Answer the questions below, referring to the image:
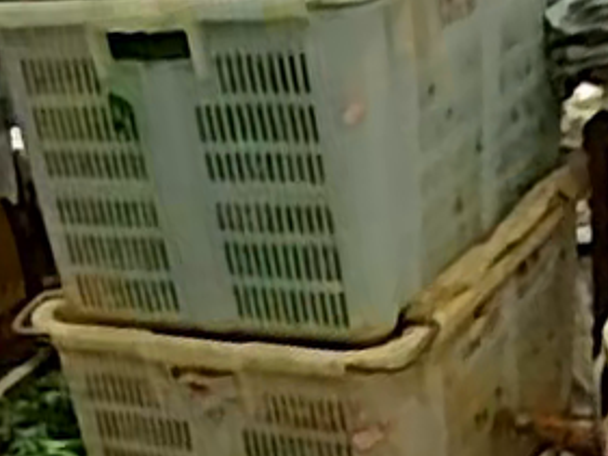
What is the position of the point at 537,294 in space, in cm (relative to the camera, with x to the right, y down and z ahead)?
(30.2, 8.7, 179.5)

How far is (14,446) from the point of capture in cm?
245.7

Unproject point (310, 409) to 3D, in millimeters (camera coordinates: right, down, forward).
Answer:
(7, 189, 1438)

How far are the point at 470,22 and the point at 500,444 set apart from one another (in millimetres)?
504

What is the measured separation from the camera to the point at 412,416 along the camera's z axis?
1486mm

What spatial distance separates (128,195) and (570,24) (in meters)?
0.655

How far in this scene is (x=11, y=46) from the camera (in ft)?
4.783

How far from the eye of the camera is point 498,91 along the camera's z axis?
1.675 m

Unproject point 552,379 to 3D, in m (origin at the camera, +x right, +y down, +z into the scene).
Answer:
(0.347, 0.211, 1.927)

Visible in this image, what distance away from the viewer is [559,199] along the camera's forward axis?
1.703 metres

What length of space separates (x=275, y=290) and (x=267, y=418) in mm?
139

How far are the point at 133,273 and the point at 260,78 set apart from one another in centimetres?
26.6

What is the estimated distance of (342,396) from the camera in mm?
1420

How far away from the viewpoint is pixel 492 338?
1632 mm

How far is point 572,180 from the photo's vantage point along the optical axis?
5.879 ft

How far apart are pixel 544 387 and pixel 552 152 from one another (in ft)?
1.058

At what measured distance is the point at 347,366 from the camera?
1384 mm

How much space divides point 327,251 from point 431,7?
0.269 meters
